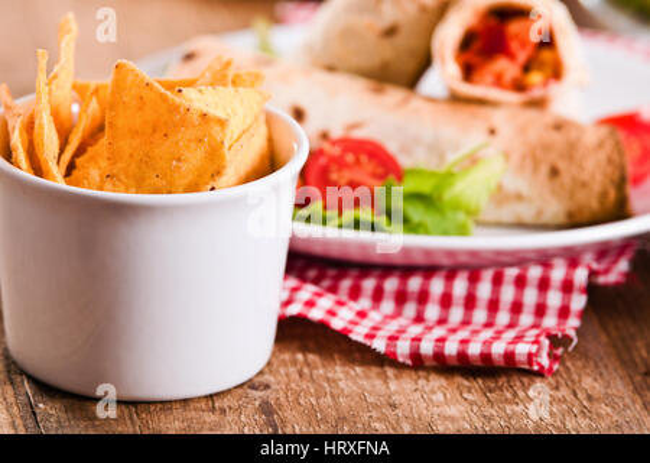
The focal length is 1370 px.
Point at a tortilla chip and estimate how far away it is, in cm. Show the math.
Location: (159, 136)
Endpoints: (110, 91), (210, 181)
Apparent size = √((210 - 110)² + (181 - 91)²) = 135 px
Real size ≈ 3.6 cm
Depth = focal length × real size / apparent size = 1370 × 3.6 / 135 = 36.5 cm
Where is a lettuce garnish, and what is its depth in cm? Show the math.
Location: (425, 200)
Endpoints: (295, 219), (500, 178)
Apparent size = √((500 - 295)² + (219 - 178)²) = 209 px
Real size ≈ 7.3 cm
Depth = focal length × real size / apparent size = 1370 × 7.3 / 209 = 47.9 cm
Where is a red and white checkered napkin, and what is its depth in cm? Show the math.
Location: (454, 307)
Endpoints: (283, 307), (624, 278)
Apparent size = √((624 - 283)² + (307 - 278)²) = 342 px
Real size ≈ 11.2 cm
Depth = focal length × real size / apparent size = 1370 × 11.2 / 342 = 44.9 cm
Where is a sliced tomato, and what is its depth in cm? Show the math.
Location: (350, 167)
Endpoints: (304, 171), (397, 162)
Apparent size = √((397 - 304)² + (171 - 162)²) = 93 px
Real size ≈ 3.4 cm
Depth = focal length × real size / apparent size = 1370 × 3.4 / 93 = 50.1 cm
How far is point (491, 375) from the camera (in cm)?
41.0
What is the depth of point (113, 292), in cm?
37.1
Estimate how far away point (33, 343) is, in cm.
38.6
